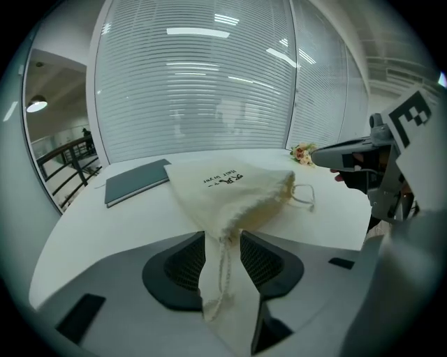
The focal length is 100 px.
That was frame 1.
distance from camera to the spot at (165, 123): 40.6 cm
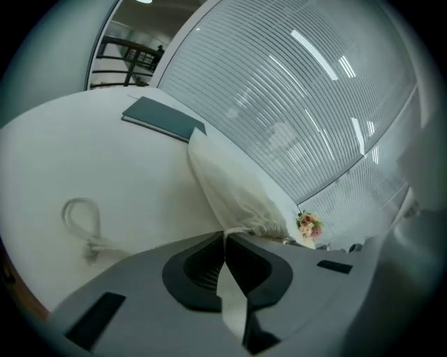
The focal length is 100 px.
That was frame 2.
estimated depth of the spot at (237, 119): 42.3 cm
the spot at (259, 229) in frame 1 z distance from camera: 15.7 cm
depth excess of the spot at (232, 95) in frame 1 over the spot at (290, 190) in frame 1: 21.7 cm
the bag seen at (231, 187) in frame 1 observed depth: 22.5 cm
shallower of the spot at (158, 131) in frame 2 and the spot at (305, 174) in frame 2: the spot at (158, 131) in frame 2
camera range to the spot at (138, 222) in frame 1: 15.0 cm
